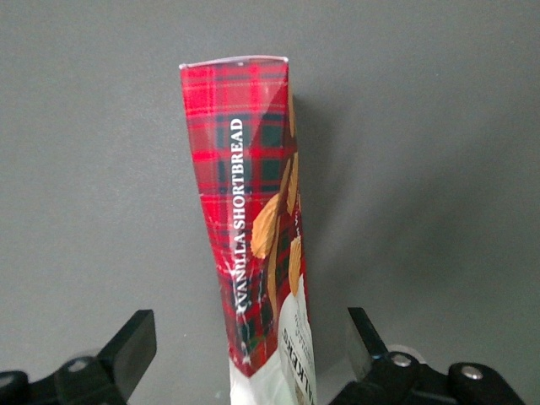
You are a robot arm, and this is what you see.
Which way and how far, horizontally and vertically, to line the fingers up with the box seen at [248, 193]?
right: 0.1 in, up: 2.5 in
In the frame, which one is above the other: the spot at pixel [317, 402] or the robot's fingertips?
the robot's fingertips
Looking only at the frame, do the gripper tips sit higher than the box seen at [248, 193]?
no
